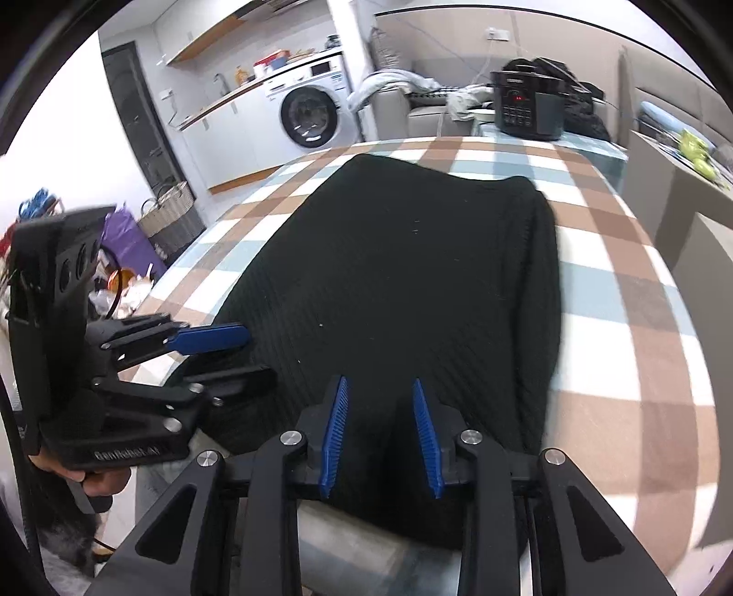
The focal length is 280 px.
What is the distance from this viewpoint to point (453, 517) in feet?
0.302

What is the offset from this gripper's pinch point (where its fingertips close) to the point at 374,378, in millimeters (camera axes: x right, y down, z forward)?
(-2, -4, 12)

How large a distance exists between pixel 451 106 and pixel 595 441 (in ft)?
5.252

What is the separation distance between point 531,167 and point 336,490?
45.2 cm

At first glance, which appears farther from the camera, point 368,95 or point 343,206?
point 368,95

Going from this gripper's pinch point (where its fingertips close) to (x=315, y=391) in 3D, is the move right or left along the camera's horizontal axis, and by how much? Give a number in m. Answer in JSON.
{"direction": "left", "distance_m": 0.034}

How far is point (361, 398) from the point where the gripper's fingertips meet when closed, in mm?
12

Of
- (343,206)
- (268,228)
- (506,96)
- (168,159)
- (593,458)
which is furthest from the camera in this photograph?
(168,159)

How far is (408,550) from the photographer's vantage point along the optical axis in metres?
0.096

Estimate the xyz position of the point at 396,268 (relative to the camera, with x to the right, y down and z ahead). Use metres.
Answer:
(0.013, -0.032, 0.191)

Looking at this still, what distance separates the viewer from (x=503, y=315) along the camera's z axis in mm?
145

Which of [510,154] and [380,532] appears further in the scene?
[510,154]

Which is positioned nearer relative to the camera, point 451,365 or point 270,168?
point 451,365

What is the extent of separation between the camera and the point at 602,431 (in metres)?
0.107

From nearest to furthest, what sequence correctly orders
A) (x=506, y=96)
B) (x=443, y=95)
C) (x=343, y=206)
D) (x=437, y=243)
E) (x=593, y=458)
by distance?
(x=593, y=458), (x=437, y=243), (x=343, y=206), (x=506, y=96), (x=443, y=95)

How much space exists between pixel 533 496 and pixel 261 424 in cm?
13.6

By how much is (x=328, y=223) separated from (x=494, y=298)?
0.537ft

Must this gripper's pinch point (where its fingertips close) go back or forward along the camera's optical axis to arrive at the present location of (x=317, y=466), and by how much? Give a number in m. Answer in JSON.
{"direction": "back", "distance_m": 0.066}

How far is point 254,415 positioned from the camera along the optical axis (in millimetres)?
142

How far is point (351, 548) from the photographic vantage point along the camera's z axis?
0.328 ft

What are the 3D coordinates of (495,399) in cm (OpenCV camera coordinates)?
(5.4, 3.8, 11.6)

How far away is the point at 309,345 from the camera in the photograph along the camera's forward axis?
162mm

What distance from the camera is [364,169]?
0.302m

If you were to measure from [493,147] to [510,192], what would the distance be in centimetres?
26.8

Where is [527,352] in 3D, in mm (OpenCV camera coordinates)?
(77, 19, 128)

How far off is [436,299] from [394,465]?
0.317 ft

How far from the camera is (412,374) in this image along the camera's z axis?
0.136 meters
